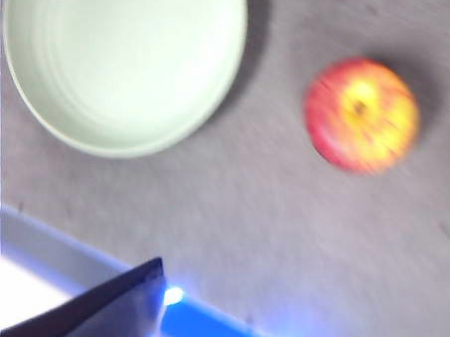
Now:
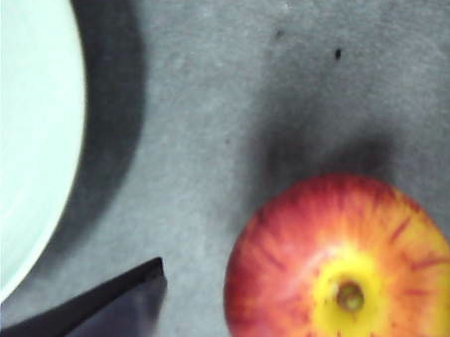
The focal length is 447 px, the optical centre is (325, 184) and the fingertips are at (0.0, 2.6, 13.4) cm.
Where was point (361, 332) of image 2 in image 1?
[364, 123]
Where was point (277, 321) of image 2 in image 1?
[327, 114]
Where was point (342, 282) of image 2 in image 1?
[357, 102]
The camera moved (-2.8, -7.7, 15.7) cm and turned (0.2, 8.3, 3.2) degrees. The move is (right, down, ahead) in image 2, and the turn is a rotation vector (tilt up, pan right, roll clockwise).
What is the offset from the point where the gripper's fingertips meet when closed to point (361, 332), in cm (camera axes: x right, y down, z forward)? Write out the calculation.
Same point in image 1: (364, 123)
Lens distortion: small
Without the rotation = (364, 123) rotated by (-0.2, -8.3, -3.2) degrees = (296, 124)
Parallax in y = 124 - 332 = -208 px
Pixels from centre = 124 - 184 = -60 px
Depth = (focal length * move down - pixels from centre * move ahead) / parallax = (447 * (-7.7) - (-60) * 15.7) / (-208) = (-3441.9 - (-942)) / (-208) = -2499.9 / (-208) = 12.0 cm
Right of the camera = (x - centre x) * depth / focal length = (361 - 325) * 12.0 / 447 = 1.0 cm
Down from the camera = (y - centre y) * depth / focal length = (332 - 184) * 12.0 / 447 = 4.0 cm
Offset = (right, down, depth) - fingertips = (1.0, 4.0, 12.0) - (0.0, 2.6, 13.4) = (1.0, 1.4, -1.4) cm
If I closed now, would that point be between the fingertips? yes
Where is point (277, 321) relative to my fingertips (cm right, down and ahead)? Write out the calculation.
Same point in image 1: (327, 114)
Lens distortion: small
Without the rotation = (327, 114) rotated by (-0.2, -8.3, -3.2) degrees = (258, 117)
Parallax in y = 117 - 321 = -204 px
Pixels from centre = 117 - 184 = -67 px
Depth = (focal length * move down - pixels from centre * move ahead) / parallax = (447 * (-7.7) - (-67) * 15.7) / (-204) = (-3441.9 - (-1051.9)) / (-204) = -2390 / (-204) = 11.7 cm
Right of the camera = (x - centre x) * depth / focal length = (277 - 325) * 11.7 / 447 = -1.3 cm
Down from the camera = (y - centre y) * depth / focal length = (321 - 184) * 11.7 / 447 = 3.6 cm
Offset = (right, down, depth) - fingertips = (-1.3, 3.6, 11.7) - (0.0, 2.6, 13.4) = (-1.3, 1.0, -1.7) cm
If I closed now, would that point be between the fingertips? yes
